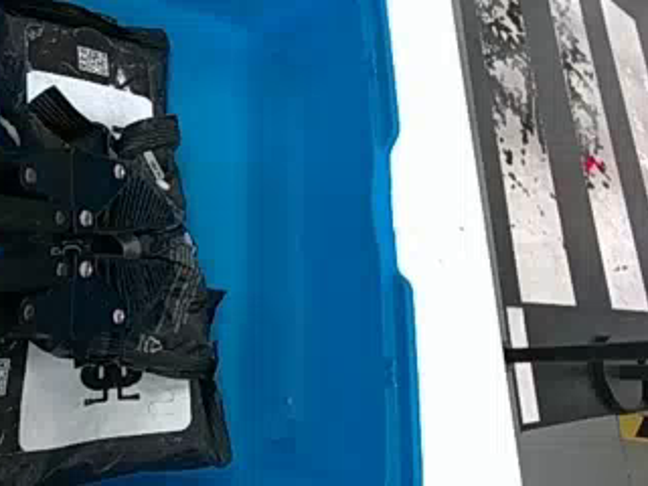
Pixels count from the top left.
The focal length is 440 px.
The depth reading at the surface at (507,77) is two hundred nine centimetres.
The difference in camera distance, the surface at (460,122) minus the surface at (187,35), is fifteen centimetres.
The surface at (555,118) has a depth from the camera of two hundred twenty-six centimetres.
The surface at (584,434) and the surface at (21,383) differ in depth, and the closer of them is the surface at (21,383).
